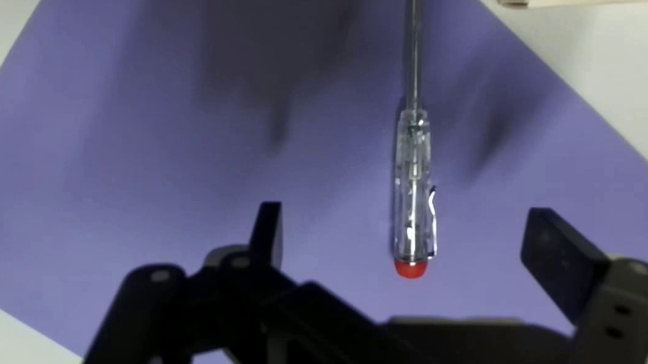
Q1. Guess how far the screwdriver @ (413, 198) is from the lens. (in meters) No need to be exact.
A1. Approx. 0.21m

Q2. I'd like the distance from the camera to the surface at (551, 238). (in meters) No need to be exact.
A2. Approx. 0.14m

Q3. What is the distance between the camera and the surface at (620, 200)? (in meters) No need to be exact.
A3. Approx. 0.21m

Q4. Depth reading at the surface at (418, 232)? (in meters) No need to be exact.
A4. Approx. 0.21m

